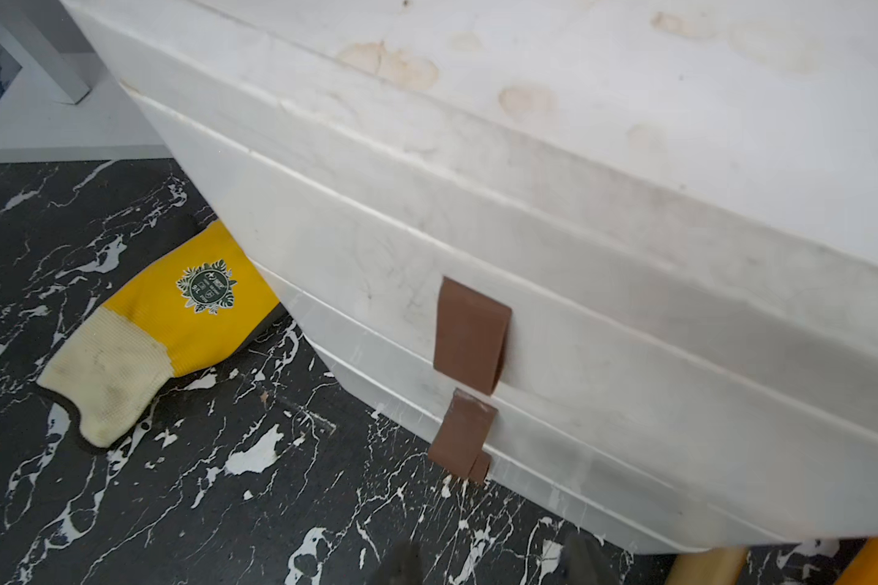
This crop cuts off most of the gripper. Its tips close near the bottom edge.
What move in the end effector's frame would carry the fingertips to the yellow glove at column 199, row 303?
0.237 m to the left; 0.041 m down; 0.232 m forward
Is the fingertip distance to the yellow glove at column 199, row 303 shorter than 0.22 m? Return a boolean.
false
